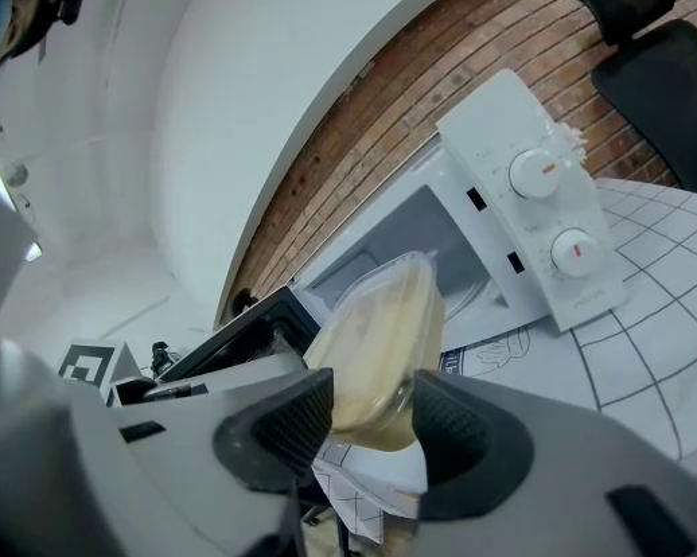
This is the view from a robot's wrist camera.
Distance from the spot at pixel (501, 191) to the spot at pixel (327, 166)? Measure in mm. A rough figure will do. Leave out the unit.
732
Distance from the spot at pixel (407, 250) to the spot at pixel (353, 136)? Measure in mm. A rough figure will do. Leave out the unit.
460
Distance from the spot at pixel (478, 345) to the spot at pixel (222, 211)? Measure in mm. A rough figure will do. Leave out the unit.
1205
How far from the camera would you say the spot at pixel (353, 136) is? Measure in mm. A rough figure will do. Leave out the unit.
626
Tell me whether the spot at pixel (478, 345) is closer to the camera than the spot at pixel (489, 154).
No
Which would the camera see as farther away: the spot at pixel (222, 211) or the spot at pixel (407, 250)?
spot at pixel (222, 211)
